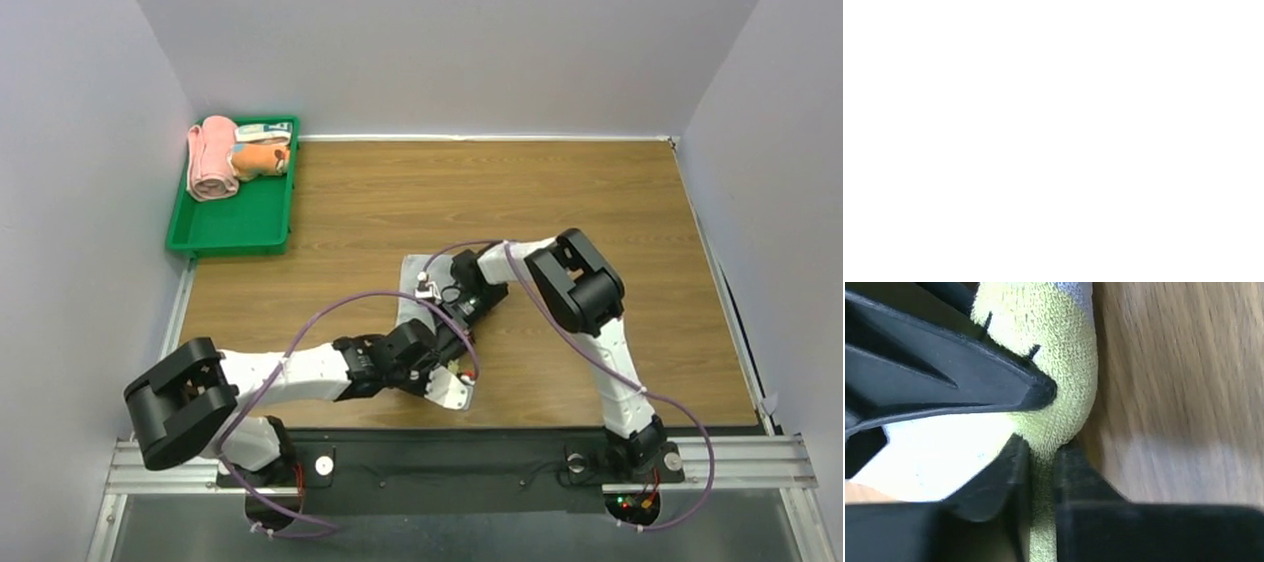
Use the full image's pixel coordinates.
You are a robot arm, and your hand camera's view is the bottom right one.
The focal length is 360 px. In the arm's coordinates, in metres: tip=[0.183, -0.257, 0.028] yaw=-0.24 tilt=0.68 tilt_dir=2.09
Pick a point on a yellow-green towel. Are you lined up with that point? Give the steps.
Yellow-green towel: at (1050, 346)
Going straight down, the gripper lands at: (1065, 420)
Gap right in the image ≈ 0.014 m (measured parallel to the ground, though from here the point appears left of the landing spot)
Gap up in the image ≈ 0.045 m
Image right, in the arm's axes = (cos(yaw), sin(yaw)) = (cos(-0.24), sin(-0.24)) = (0.971, -0.238)
Image up, in the arm's axes = (-sin(yaw), cos(yaw)) = (0.238, 0.971)
Move = gap right * image right + gap up * image up = 0.014 * (0.971, -0.238) + 0.045 * (0.238, 0.971) = (0.024, 0.040) m
New position = tip + move = (0.183, -0.257) + (0.024, 0.040) = (0.207, -0.217) m
Length of the move = sqrt(0.024^2 + 0.040^2) = 0.047 m
Lined up (within 0.02 m)? 0.047 >= 0.02, so no
